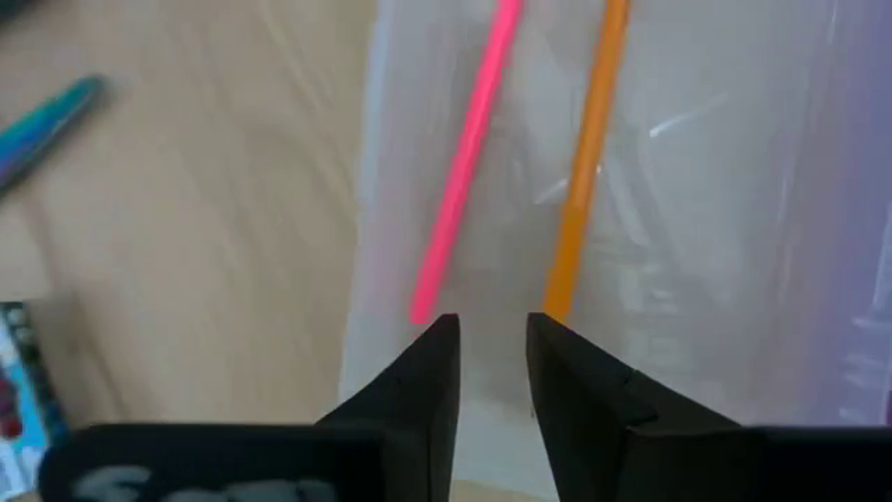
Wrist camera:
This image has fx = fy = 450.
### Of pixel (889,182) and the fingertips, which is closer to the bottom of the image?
the fingertips

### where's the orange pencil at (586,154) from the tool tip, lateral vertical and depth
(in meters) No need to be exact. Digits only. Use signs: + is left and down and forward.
-0.03, -0.03, 0.05

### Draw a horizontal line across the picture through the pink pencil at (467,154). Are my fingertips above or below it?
below

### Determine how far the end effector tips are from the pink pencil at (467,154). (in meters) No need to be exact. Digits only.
0.07

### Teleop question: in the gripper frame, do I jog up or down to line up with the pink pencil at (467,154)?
up

